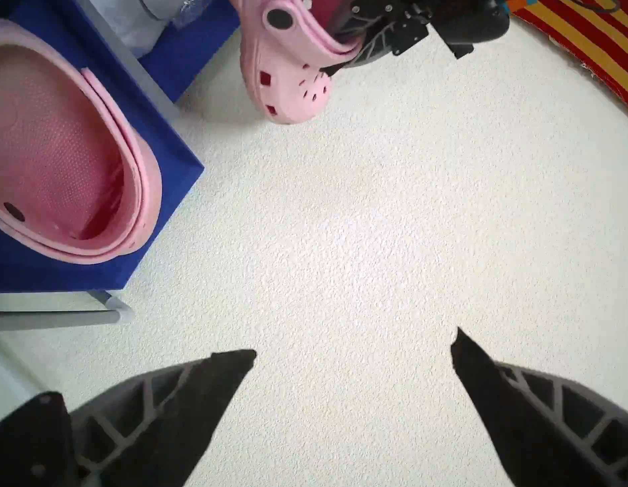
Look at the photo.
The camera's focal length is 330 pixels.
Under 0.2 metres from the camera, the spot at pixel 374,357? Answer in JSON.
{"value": false}
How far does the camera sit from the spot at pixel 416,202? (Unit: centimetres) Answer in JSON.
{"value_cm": 40.0}
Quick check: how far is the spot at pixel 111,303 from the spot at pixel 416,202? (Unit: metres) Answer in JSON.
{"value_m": 0.362}
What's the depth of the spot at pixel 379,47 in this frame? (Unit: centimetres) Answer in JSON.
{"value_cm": 25.9}
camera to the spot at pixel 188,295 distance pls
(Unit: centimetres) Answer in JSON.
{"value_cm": 37.8}
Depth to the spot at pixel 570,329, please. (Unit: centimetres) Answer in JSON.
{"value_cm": 36.5}
